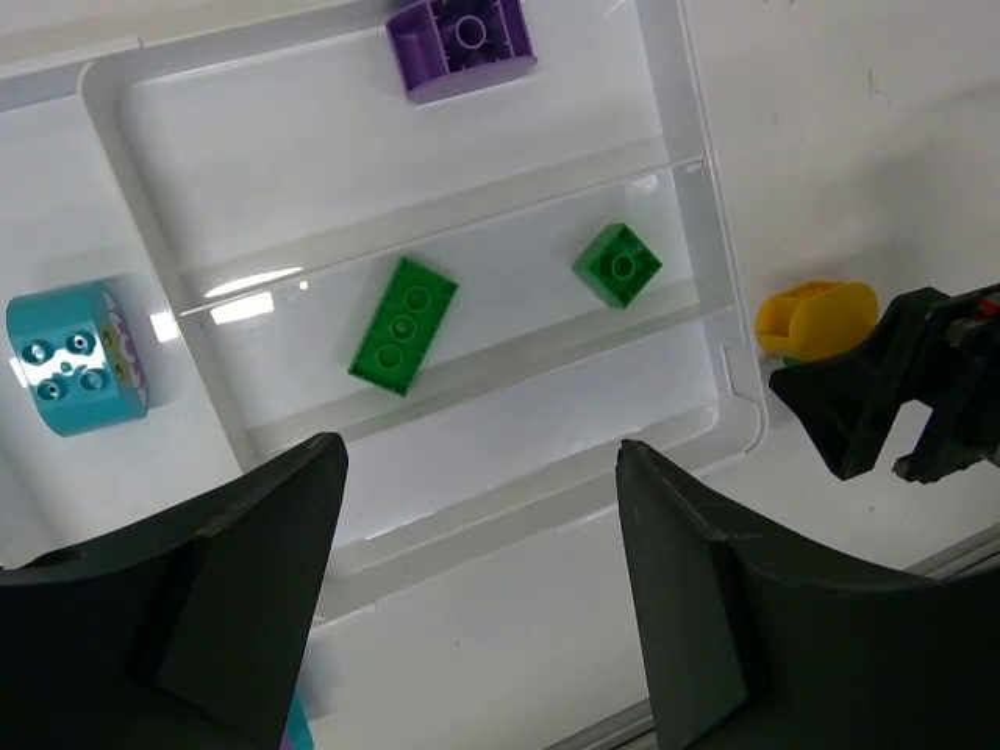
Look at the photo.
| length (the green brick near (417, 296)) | 6.3 centimeters |
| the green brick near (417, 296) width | 3.1 centimeters |
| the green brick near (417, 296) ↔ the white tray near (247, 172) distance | 9.7 centimeters |
